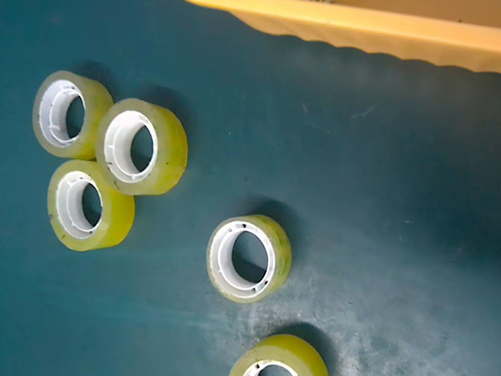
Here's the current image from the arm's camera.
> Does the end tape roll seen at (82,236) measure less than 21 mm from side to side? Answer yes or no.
No
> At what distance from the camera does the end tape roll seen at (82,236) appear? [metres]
0.224 m
